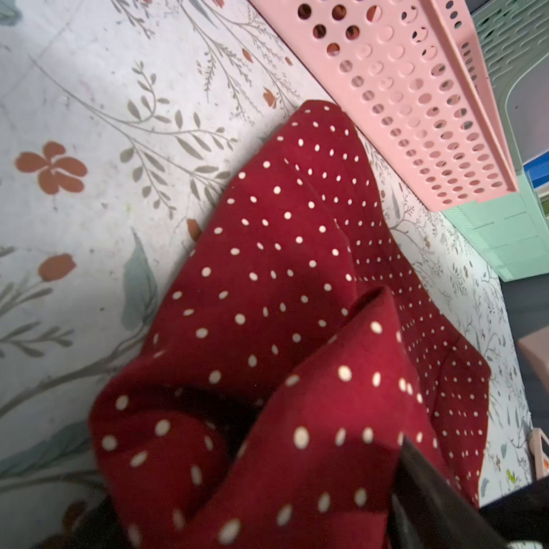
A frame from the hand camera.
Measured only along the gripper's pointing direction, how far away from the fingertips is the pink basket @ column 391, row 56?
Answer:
7.2 inches.
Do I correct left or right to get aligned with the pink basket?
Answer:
Right.
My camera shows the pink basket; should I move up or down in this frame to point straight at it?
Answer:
Up.
